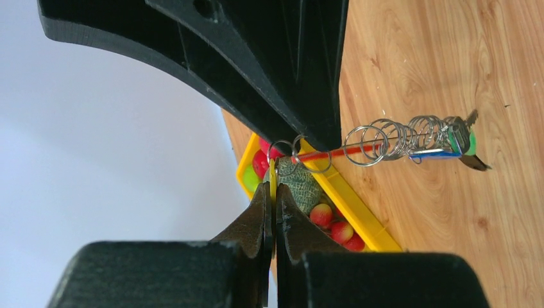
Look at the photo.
Question: For this photo, is the yellow-headed key at (272, 174) or the surface at (110, 58) closer to the camera?
A) the yellow-headed key at (272, 174)
B) the surface at (110, 58)
Answer: A)

Question: What's the depth to the surface at (238, 81)?
A) 1.5 inches
B) 2.2 inches
C) 5.0 inches
D) 3.3 inches
Answer: C)

Question: Which sits further from the lens, the surface at (68, 188) or the surface at (289, 21)?
A) the surface at (289, 21)
B) the surface at (68, 188)
Answer: B)

Question: What depth does the camera see the surface at (487, 195) at?
A) 13.6 inches
B) 6.7 inches
Answer: A)

